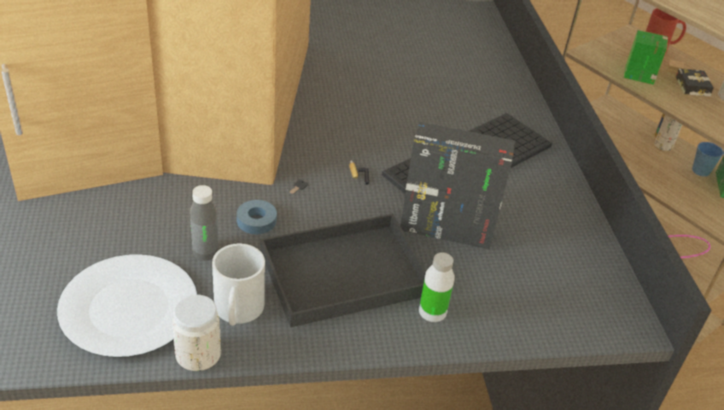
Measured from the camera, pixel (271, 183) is 1.58 m away.
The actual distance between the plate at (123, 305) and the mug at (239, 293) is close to 0.20 m.
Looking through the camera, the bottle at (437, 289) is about 1.31 m away.
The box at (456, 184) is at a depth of 1.42 m.
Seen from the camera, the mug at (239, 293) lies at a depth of 1.28 m.
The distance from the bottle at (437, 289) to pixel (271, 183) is 0.43 m.
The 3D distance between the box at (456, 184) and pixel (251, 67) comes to 0.40 m.
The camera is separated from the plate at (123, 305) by 1.33 m.
